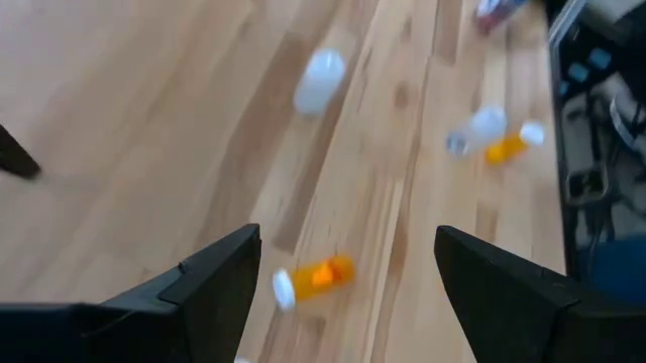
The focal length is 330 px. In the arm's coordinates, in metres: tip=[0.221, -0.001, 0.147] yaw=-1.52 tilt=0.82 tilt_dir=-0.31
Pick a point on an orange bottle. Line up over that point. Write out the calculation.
Orange bottle: pixel (308, 281)
Going straight down, the gripper lands at: (263, 289)
Error right in the image ~ 0.034 m
Error up in the image ~ 0.005 m
Image right, in the arm's axes = (cos(yaw), sin(yaw)) = (cos(-1.52), sin(-1.52)) = (0.051, -0.999)
Image up, in the arm's axes = (-sin(yaw), cos(yaw)) = (0.999, 0.051)
Move = error right * image right + error up * image up = 0.034 * (0.051, -0.999) + 0.005 * (0.999, 0.051) = (0.007, -0.034) m
New position = tip + move = (0.221, -0.001) + (0.007, -0.034) = (0.228, -0.035) m
Length of the move = sqrt(0.007**2 + (-0.034)**2) = 0.035 m
Lined up to begin with (within 0.02 m)? 0.035 >= 0.02, so no
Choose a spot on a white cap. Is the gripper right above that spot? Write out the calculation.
White cap: pixel (284, 287)
Going straight down, the gripper lands at: (263, 289)
Error right in the image ~ 0.011 m
Error up in the image ~ -0.002 m
Image right, in the arm's axes = (cos(yaw), sin(yaw)) = (cos(-1.52), sin(-1.52)) = (0.051, -0.999)
Image up, in the arm's axes = (-sin(yaw), cos(yaw)) = (0.999, 0.051)
Move = error right * image right + error up * image up = 0.011 * (0.051, -0.999) + (-0.002) * (0.999, 0.051) = (-0.001, -0.011) m
New position = tip + move = (0.221, -0.001) + (-0.001, -0.011) = (0.220, -0.012) m
Length of the move = sqrt((-0.001)**2 + (-0.011)**2) = 0.011 m
Lined up (within 0.02 m)? 0.011 < 0.02, so yes
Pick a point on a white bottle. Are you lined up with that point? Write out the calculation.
White bottle: pixel (321, 79)
Going straight down, the gripper lands at: (263, 289)
Error right in the image ~ 0.030 m
Error up in the image ~ 0.172 m
Image right, in the arm's axes = (cos(yaw), sin(yaw)) = (cos(-1.52), sin(-1.52)) = (0.051, -0.999)
Image up, in the arm's axes = (-sin(yaw), cos(yaw)) = (0.999, 0.051)
Move = error right * image right + error up * image up = 0.030 * (0.051, -0.999) + 0.172 * (0.999, 0.051) = (0.173, -0.021) m
New position = tip + move = (0.221, -0.001) + (0.173, -0.021) = (0.394, -0.022) m
Length of the move = sqrt(0.173**2 + (-0.021)**2) = 0.174 m
Lined up (within 0.02 m)? 0.174 >= 0.02, so no
